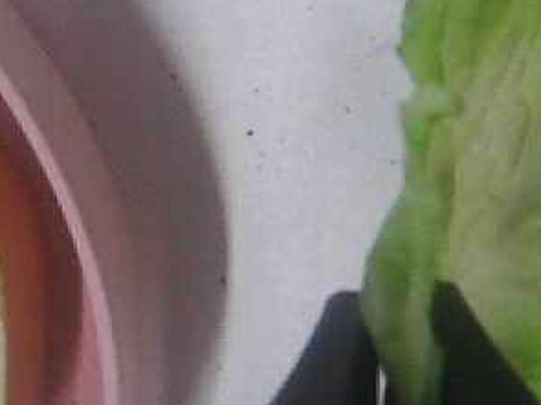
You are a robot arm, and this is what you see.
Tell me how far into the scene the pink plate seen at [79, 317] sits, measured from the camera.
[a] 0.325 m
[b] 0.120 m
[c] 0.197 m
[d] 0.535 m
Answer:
c
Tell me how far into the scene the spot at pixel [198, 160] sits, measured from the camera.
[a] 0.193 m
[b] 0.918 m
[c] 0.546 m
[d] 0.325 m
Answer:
a
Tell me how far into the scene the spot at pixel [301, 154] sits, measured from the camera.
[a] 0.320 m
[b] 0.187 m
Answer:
b
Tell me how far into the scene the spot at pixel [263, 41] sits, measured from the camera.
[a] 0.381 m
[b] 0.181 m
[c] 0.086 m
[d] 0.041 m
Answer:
b
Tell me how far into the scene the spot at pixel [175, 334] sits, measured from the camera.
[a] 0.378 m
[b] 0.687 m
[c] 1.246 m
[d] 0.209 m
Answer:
d
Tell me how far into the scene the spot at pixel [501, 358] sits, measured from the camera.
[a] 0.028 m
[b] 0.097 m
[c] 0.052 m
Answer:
b
